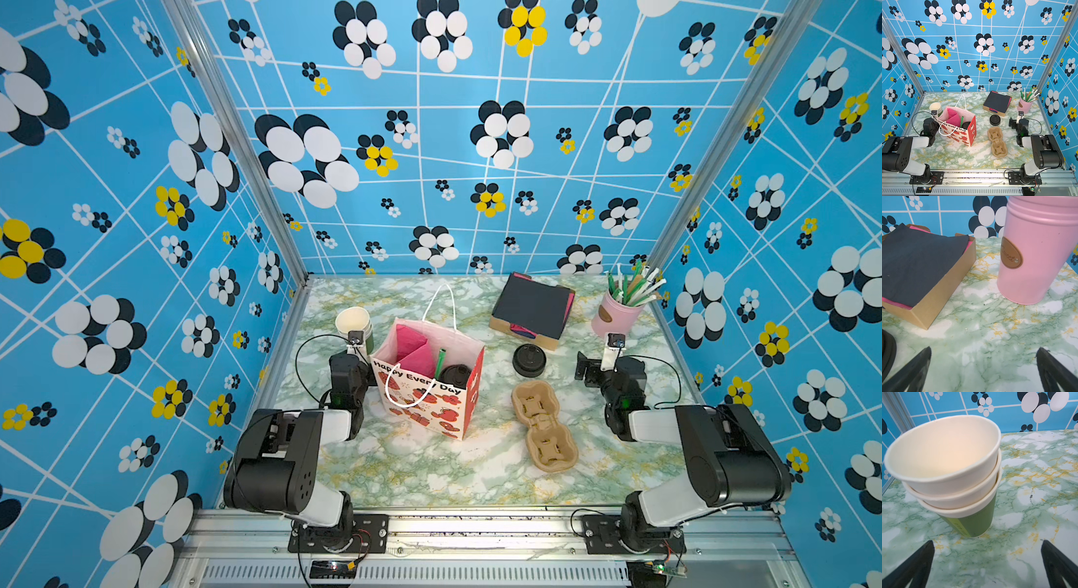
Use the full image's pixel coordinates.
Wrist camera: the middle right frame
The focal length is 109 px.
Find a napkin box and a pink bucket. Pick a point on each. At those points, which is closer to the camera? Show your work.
Napkin box: pixel (936, 304), depth: about 17.9 cm
Pink bucket: pixel (1038, 255), depth: about 14.0 cm
Comparison: 14.0 < 17.9
Answer: pink bucket
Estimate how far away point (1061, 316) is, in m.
0.197
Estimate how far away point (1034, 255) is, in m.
0.142
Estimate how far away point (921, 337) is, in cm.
17.0
